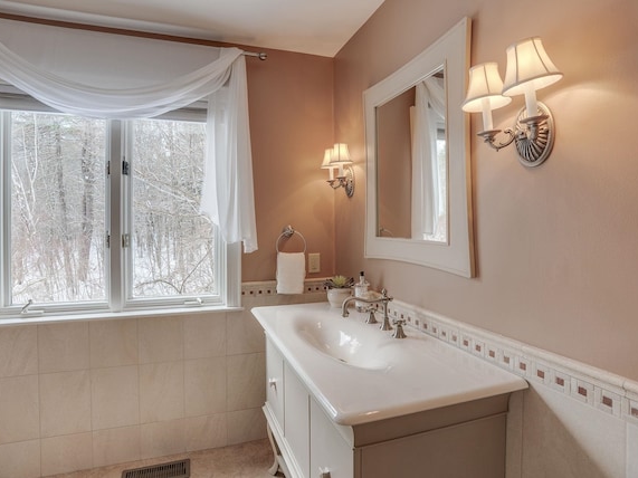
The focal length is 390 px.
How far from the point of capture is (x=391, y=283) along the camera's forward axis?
1840 mm

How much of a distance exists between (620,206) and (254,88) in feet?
6.36

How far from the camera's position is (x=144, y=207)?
7.14 ft

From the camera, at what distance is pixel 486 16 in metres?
1.24

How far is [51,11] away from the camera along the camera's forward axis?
6.27 ft

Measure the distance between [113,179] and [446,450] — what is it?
201 cm

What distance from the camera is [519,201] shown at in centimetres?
114

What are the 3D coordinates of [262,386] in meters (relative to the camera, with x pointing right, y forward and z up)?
(-0.34, 2.35, -0.89)

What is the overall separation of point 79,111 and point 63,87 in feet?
0.39

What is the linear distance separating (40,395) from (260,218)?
147 centimetres

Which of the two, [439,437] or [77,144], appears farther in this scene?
[77,144]

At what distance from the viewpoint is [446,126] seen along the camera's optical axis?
4.63ft

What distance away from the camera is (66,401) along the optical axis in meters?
2.02

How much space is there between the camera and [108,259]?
2116 millimetres

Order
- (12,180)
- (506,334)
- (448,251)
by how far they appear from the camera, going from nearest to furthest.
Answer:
1. (506,334)
2. (448,251)
3. (12,180)

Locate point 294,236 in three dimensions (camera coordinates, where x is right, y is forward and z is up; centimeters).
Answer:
(-15, 240, 2)

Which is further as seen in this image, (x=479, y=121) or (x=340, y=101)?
(x=340, y=101)

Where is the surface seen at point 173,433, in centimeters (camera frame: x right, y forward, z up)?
(-82, 219, -110)

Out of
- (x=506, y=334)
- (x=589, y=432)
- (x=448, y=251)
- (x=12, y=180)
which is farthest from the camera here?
(x=12, y=180)

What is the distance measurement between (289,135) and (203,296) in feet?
3.59

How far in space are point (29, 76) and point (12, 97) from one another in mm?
208

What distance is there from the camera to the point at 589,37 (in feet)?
3.06
